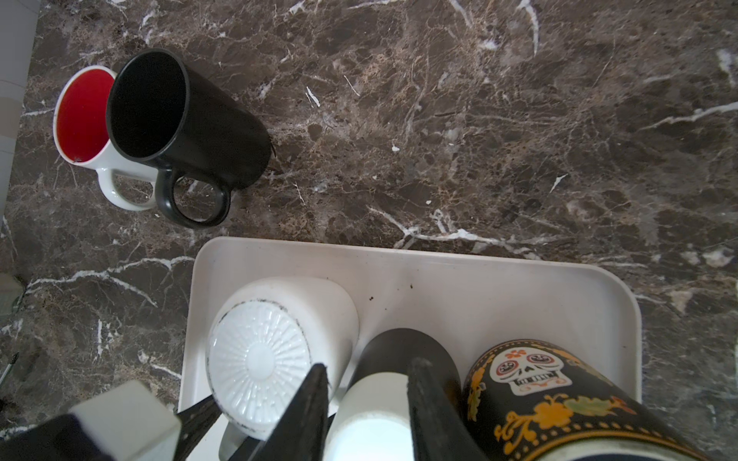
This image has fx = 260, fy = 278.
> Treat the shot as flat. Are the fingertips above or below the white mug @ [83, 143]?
The fingertips appear below the white mug @ [83, 143] in the shot.
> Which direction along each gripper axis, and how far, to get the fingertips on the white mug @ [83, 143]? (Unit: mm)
It's 275 millimetres to the left, 45 millimetres up and 200 millimetres forward in the gripper's frame.
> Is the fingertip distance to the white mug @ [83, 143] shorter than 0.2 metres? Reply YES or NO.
NO
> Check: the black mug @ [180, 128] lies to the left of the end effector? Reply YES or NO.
YES
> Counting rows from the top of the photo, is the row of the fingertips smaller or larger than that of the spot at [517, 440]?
The row number is smaller for the fingertips.
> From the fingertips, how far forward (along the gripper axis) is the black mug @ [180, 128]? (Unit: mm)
Estimated 136 millimetres.
